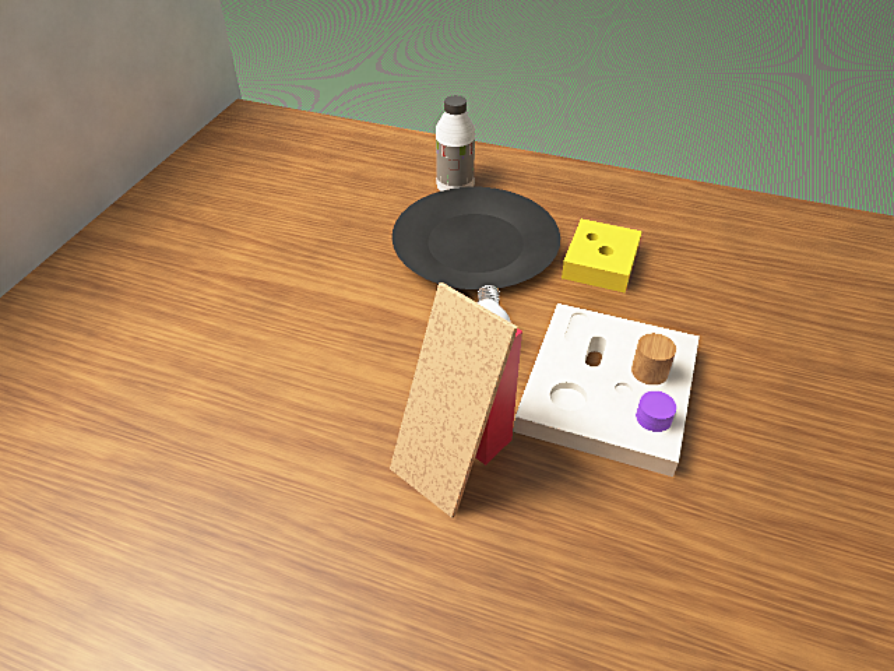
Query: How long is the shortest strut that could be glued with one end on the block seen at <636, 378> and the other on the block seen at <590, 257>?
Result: about 0.073 m
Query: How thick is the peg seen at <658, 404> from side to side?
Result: about 0.036 m
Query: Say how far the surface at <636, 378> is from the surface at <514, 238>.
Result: about 0.290 m
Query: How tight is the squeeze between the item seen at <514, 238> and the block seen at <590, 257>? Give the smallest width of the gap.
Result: about 0.014 m
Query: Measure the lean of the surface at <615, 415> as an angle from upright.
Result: about 90 deg
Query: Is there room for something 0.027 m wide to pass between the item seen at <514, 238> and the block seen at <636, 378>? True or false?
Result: true
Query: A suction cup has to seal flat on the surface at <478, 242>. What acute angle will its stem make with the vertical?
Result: about 0 deg
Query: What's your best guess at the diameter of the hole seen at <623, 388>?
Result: about 0.018 m
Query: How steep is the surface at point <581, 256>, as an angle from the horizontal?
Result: about 1 deg
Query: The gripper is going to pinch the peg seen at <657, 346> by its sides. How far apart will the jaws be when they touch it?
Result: about 0.039 m
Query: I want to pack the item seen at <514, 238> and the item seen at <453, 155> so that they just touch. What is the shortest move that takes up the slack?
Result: about 0.007 m
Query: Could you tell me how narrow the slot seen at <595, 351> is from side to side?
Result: about 0.018 m
